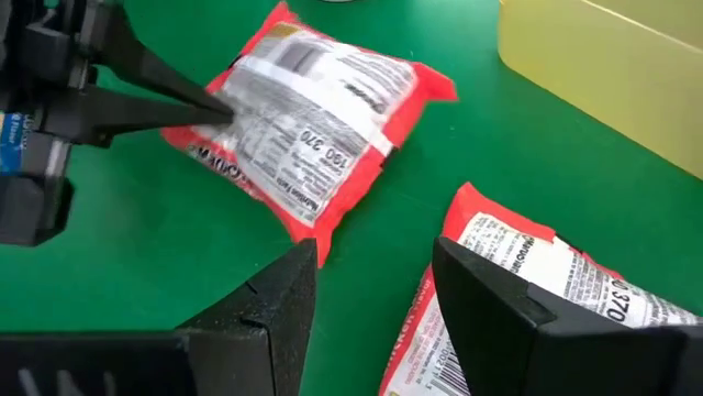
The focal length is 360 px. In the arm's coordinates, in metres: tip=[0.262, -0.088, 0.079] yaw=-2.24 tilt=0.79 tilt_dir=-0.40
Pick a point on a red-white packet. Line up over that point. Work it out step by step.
Red-white packet: pixel (320, 127)
Where the gripper would land: (413, 297)
Offset right in the image ≈ -0.037 m
Offset up in the image ≈ 0.079 m
Image right, in the arm's axes = (cos(yaw), sin(yaw)) = (cos(-2.24), sin(-2.24)) = (-0.620, -0.784)
Image up, in the arm's axes = (-sin(yaw), cos(yaw)) = (0.784, -0.620)
Move = offset right × image right + offset up × image up = -0.037 × (-0.620, -0.784) + 0.079 × (0.784, -0.620) = (0.085, -0.020) m
New position = tip + move = (0.262, -0.088) + (0.085, -0.020) = (0.347, -0.108) m
Length of the move = √(0.085² + (-0.020)²) = 0.087 m
Lined up before the move (within 0.02 m)? 0.087 ≥ 0.02, so no
